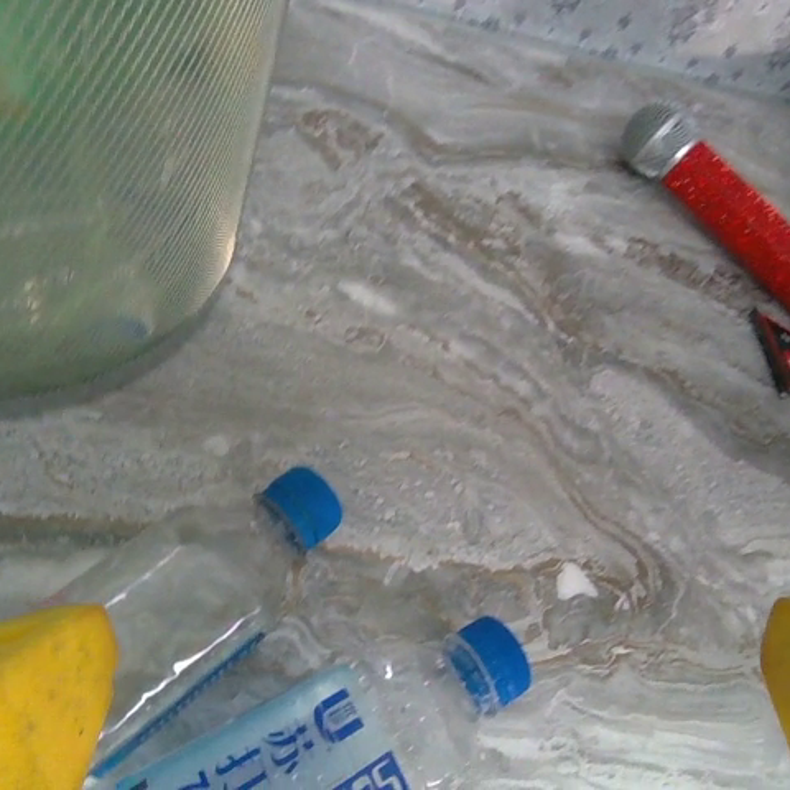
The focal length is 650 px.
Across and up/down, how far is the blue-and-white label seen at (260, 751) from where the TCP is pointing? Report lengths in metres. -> left: 0.051 metres; down: 0.107 metres
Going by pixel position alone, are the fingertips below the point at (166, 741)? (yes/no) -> no
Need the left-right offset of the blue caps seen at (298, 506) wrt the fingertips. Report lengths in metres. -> left: 0.051 metres
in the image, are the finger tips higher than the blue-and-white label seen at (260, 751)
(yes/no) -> yes
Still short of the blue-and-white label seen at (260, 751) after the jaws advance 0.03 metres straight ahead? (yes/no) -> yes
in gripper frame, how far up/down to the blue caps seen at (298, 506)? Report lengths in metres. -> down: 0.070 metres
